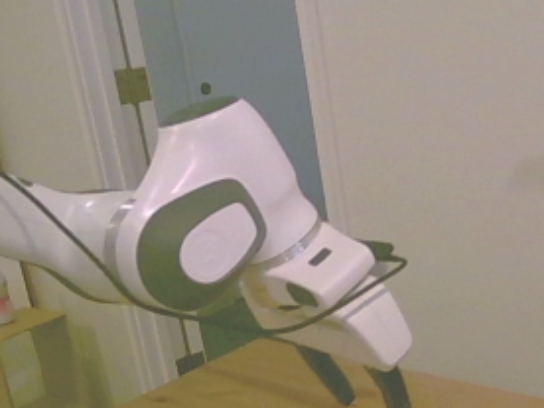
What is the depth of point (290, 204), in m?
0.643
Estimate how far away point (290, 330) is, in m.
0.746
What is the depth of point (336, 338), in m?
0.685
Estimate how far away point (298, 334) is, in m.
0.739
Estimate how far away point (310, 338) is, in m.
0.725
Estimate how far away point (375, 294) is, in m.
0.644
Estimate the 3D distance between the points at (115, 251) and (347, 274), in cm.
18.0
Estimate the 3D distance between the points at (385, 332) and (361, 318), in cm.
2.6
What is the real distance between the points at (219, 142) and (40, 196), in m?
0.149
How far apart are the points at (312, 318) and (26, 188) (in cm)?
25.8
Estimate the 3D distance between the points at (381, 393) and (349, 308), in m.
0.120
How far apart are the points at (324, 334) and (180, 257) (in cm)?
18.3
